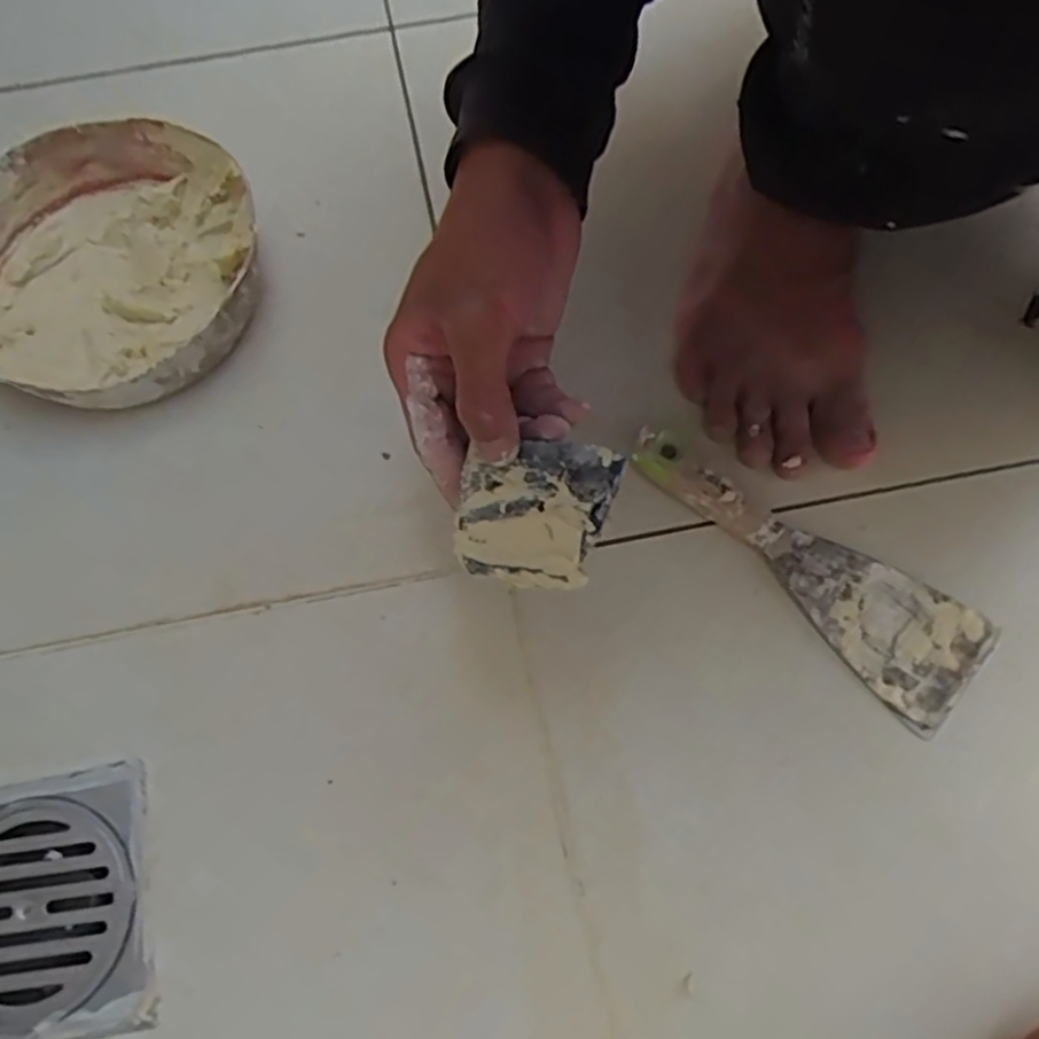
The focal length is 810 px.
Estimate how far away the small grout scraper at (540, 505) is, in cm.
33.6
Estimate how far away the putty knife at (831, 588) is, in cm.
41.4
